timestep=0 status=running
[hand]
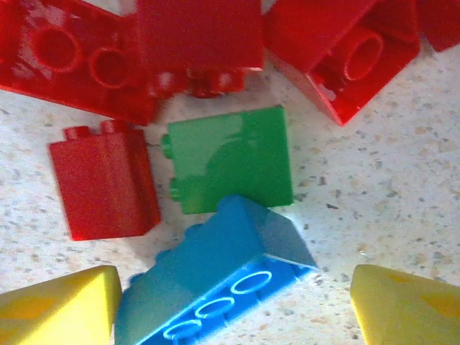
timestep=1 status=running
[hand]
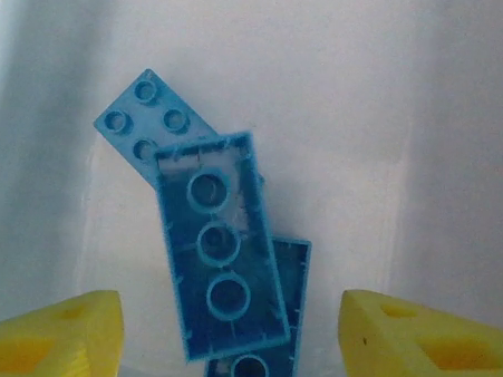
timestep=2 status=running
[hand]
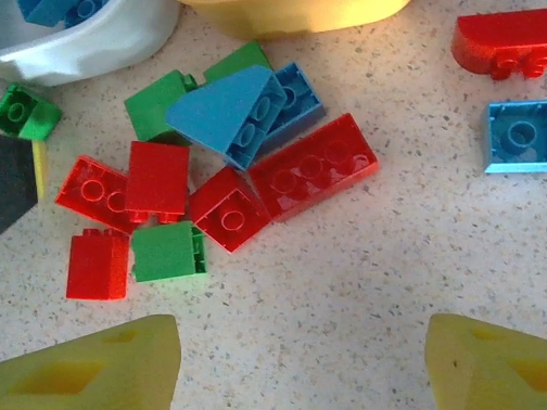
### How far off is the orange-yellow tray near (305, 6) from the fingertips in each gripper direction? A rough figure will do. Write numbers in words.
right by zero centimetres, up by six centimetres and forward by sixteen centimetres

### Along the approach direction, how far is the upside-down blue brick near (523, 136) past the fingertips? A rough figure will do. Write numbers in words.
thirteen centimetres

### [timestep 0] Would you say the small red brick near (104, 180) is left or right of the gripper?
left

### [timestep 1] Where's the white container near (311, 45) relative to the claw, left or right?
right

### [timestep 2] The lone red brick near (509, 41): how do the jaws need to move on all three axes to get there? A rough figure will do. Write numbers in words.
right by ten centimetres, up by four centimetres and forward by fourteen centimetres

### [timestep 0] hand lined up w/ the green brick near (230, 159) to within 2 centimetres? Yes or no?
no

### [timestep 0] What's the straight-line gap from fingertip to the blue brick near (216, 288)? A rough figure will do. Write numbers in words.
two centimetres

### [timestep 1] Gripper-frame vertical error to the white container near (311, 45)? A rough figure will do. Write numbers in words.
up by three centimetres

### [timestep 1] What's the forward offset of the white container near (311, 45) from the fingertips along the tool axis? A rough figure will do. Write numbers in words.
twelve centimetres

